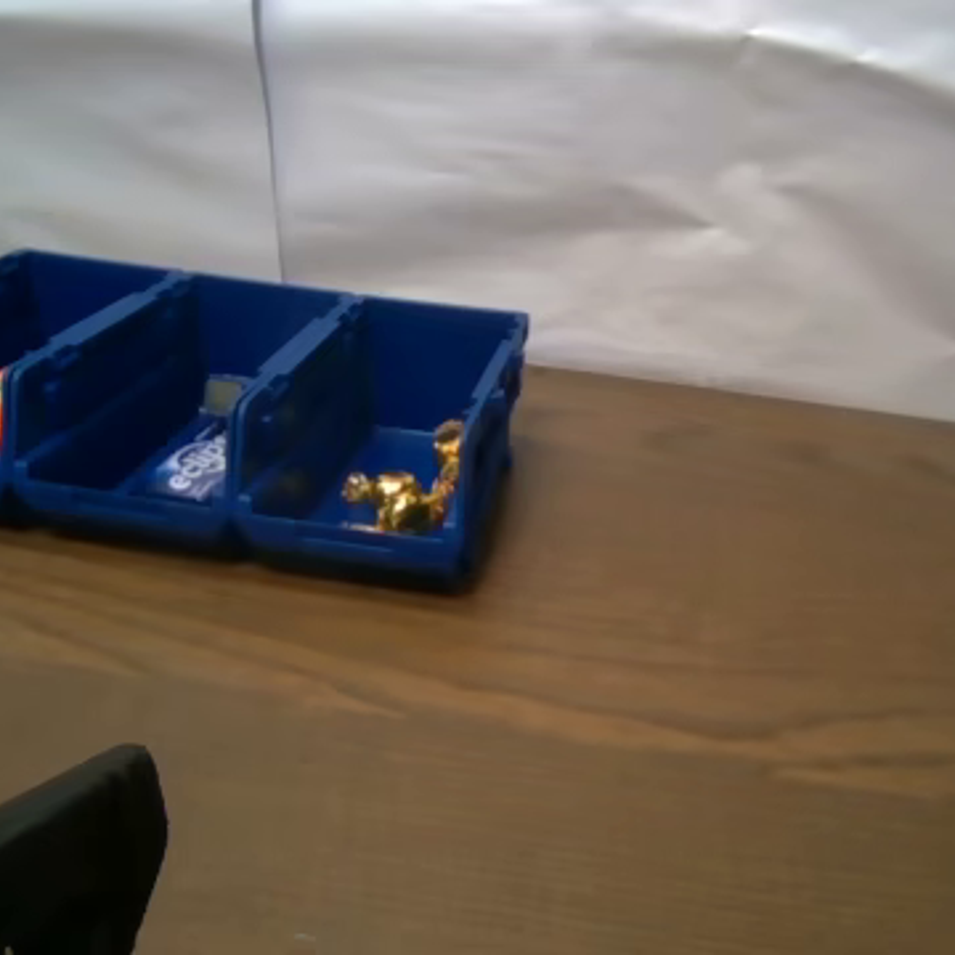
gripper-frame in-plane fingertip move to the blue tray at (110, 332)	23.3 centimetres left, 5.7 centimetres down
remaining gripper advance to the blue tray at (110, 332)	32.0 centimetres
